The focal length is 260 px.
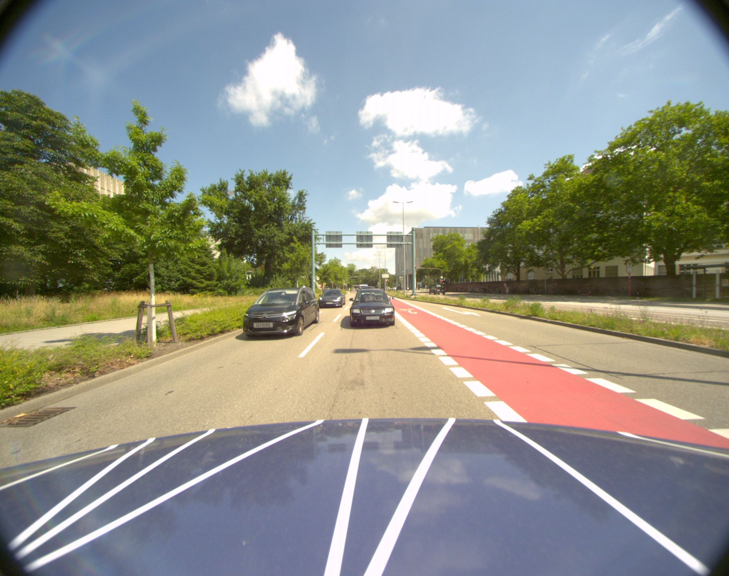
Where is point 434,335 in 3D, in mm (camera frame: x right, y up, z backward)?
(2283, -1467, -8525)

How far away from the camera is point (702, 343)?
538cm

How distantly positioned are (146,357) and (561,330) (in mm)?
11818

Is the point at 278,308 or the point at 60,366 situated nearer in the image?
the point at 60,366

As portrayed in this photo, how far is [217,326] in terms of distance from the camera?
8430 millimetres

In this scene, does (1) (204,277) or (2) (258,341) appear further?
(1) (204,277)

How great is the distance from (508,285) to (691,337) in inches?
1658

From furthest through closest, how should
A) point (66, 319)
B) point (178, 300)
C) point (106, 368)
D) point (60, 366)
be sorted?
point (178, 300), point (66, 319), point (106, 368), point (60, 366)

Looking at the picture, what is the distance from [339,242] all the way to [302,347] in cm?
2105

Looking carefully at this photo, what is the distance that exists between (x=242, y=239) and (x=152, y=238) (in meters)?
31.1

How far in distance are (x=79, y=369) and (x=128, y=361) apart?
35.0 inches

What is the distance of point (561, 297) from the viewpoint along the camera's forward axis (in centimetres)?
3018

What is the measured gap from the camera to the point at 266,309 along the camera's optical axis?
27.1 ft

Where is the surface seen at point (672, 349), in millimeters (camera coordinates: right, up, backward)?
(6619, -1263, -5524)

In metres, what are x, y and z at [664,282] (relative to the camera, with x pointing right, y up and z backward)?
(29.67, 0.82, -25.44)

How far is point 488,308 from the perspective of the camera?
1429cm

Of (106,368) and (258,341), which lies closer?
(106,368)

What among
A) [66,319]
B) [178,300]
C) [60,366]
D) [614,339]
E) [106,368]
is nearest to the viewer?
[60,366]

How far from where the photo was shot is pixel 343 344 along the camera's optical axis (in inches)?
299

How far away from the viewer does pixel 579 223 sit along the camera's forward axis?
26.7 metres

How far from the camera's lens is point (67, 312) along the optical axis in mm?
10094

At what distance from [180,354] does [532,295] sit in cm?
4081

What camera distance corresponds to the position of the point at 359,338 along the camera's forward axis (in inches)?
327
